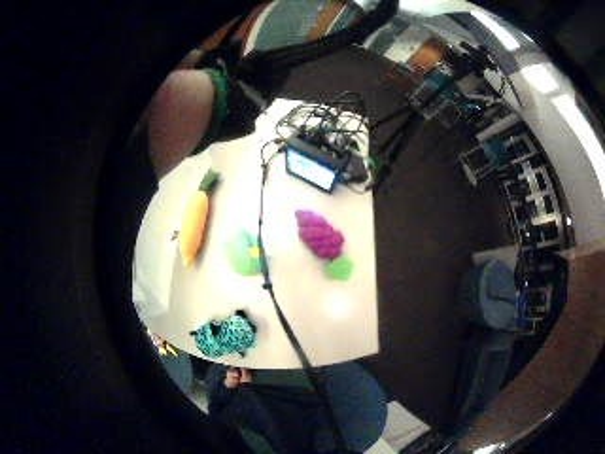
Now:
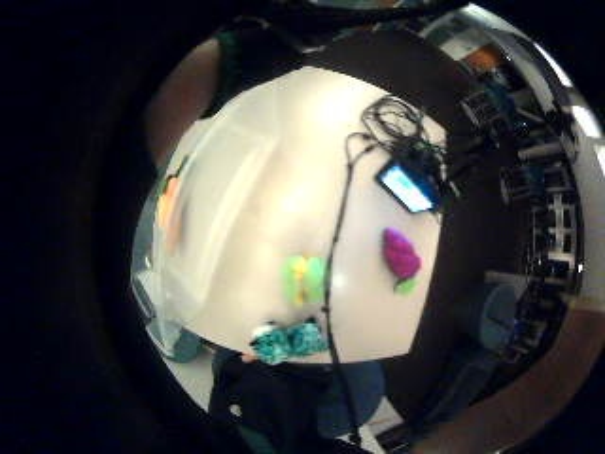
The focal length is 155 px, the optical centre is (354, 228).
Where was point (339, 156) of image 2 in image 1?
[255, 162]
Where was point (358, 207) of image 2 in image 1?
[272, 198]
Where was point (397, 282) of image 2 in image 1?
[328, 265]
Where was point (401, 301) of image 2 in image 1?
[341, 286]
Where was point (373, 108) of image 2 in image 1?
[287, 118]
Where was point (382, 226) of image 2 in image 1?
[298, 210]
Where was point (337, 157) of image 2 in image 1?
[254, 163]
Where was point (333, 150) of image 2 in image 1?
[251, 159]
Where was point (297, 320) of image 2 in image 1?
[230, 314]
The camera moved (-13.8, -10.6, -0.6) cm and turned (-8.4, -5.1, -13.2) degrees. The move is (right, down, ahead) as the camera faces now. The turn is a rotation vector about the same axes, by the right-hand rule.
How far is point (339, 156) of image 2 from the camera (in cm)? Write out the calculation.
In image 1: (255, 162)
Lens distortion: too large to triangulate
Depth ≈ 30.9 cm
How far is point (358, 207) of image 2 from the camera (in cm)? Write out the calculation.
In image 1: (272, 198)
Lens distortion: too large to triangulate
Depth ≈ 31.9 cm
